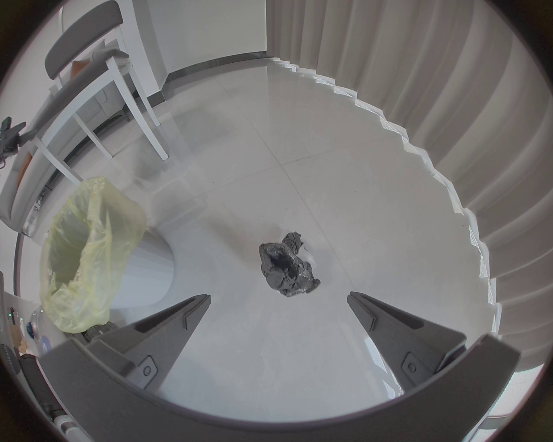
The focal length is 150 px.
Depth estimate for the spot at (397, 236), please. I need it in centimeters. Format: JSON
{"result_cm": 30}
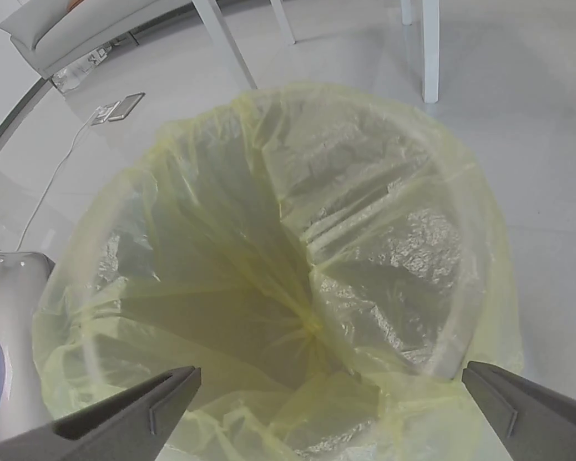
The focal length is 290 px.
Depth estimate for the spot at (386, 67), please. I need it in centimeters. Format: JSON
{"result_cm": 56}
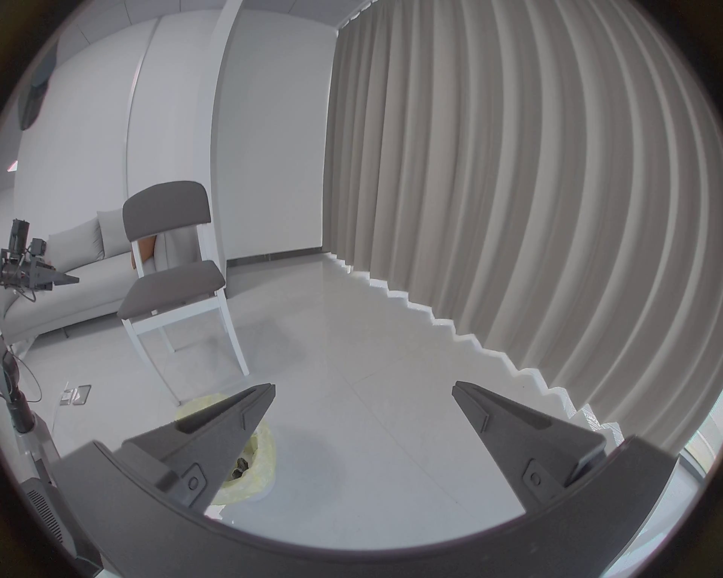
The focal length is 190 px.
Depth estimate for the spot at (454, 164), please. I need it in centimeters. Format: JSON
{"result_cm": 95}
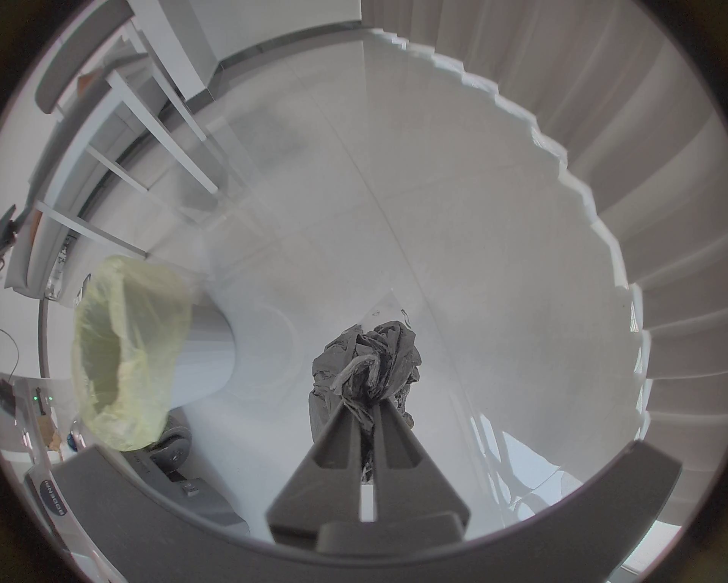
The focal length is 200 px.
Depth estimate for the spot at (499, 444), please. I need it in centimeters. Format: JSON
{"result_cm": 37}
